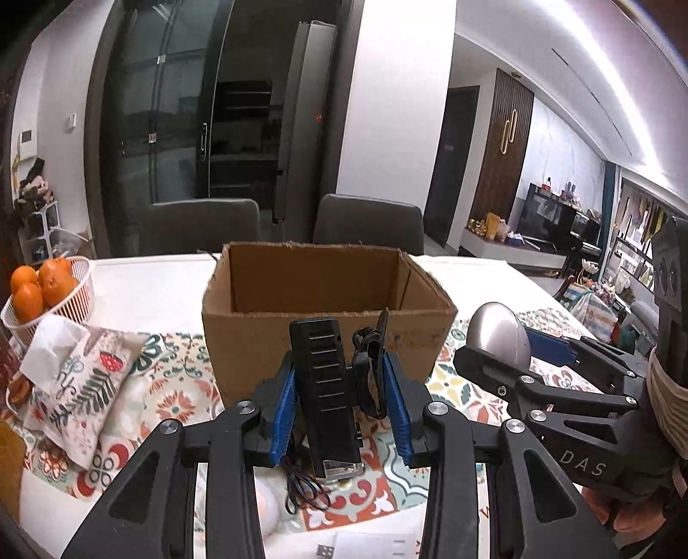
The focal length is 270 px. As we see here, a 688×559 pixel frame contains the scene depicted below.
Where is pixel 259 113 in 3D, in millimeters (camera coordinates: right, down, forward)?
(-981, -2137, 2528)

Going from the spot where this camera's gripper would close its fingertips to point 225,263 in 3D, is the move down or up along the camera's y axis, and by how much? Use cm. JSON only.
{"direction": "up", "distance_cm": 6.8}

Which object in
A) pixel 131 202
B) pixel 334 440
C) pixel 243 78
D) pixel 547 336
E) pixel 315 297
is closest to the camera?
pixel 334 440

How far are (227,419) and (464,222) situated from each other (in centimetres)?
306.9

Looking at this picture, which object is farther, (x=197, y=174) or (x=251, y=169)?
(x=251, y=169)

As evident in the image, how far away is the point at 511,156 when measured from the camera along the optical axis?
221.1 cm

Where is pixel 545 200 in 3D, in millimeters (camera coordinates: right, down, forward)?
(2625, -1180, 2494)

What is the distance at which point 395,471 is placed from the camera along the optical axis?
234 millimetres

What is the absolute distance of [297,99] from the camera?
4.059ft

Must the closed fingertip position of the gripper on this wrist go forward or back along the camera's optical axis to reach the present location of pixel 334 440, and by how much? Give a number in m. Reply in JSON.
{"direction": "back", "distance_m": 0.043}

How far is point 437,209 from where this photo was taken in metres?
3.191

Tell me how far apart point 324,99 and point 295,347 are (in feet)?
5.262

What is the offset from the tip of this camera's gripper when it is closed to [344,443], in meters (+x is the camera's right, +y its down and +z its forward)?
(0.002, 0.022, -0.043)

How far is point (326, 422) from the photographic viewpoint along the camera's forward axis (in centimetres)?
9.0

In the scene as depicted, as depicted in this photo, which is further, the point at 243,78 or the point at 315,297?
the point at 243,78

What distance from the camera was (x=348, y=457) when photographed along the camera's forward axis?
85mm

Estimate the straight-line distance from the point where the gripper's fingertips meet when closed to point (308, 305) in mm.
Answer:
237

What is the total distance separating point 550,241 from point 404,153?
3.101m

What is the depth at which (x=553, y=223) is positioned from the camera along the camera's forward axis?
2.740 metres

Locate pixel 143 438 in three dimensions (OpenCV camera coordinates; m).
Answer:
(-0.226, 0.167, 0.204)

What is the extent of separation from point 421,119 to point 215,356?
1.590m

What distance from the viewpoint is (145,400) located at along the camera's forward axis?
247 millimetres

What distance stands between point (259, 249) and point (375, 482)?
296mm

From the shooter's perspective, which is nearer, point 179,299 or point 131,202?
point 179,299

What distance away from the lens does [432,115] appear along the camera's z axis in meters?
1.237

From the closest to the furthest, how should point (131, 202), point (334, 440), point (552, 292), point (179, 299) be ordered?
1. point (334, 440)
2. point (179, 299)
3. point (131, 202)
4. point (552, 292)

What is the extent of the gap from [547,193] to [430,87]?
8.116 feet
